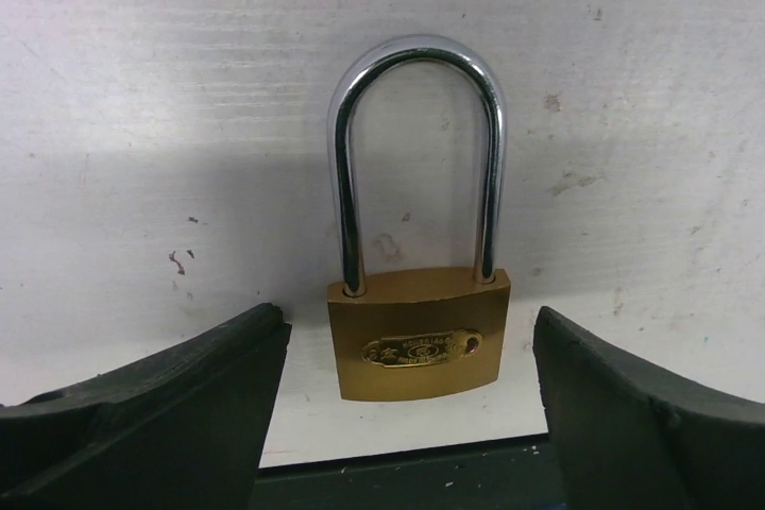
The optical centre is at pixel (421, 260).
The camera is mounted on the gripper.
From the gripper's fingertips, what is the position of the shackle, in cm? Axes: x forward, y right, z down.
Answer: (-4.0, 0.3, -6.8)
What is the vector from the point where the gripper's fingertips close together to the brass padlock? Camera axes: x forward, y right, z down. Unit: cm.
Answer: (-0.6, 0.4, 0.1)
